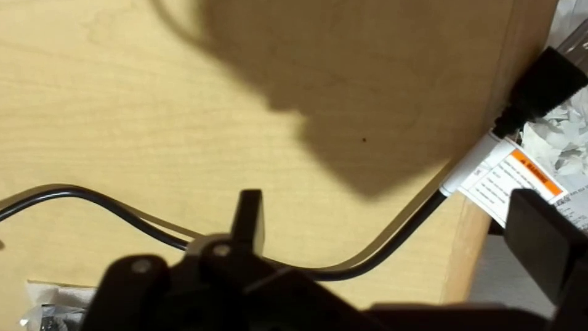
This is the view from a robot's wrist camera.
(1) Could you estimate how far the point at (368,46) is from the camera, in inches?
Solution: 9.9 inches
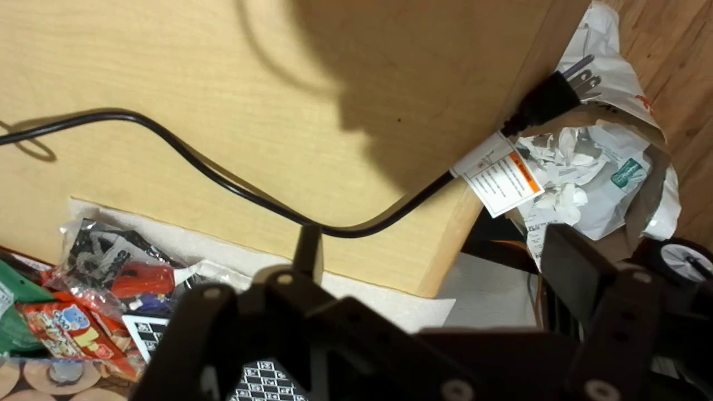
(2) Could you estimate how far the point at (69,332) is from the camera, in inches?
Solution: 21.8 inches
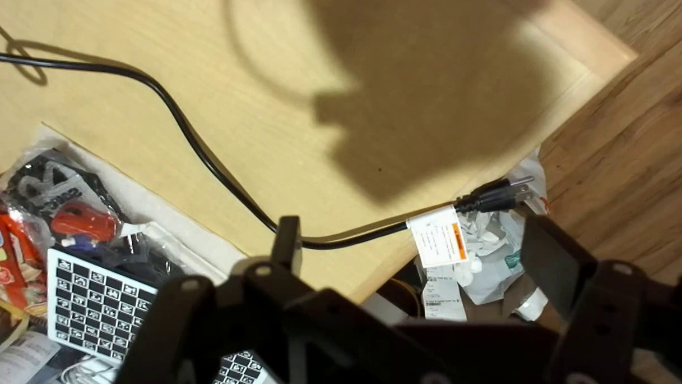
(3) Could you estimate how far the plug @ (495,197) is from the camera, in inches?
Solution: 14.6 inches
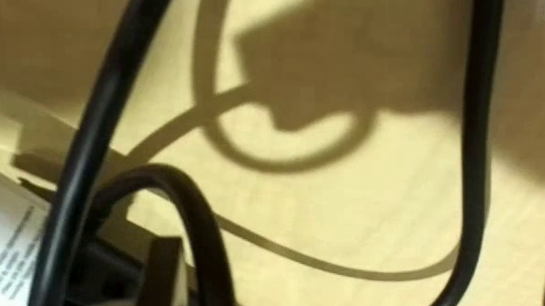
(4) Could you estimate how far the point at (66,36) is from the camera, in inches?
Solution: 8.3 inches
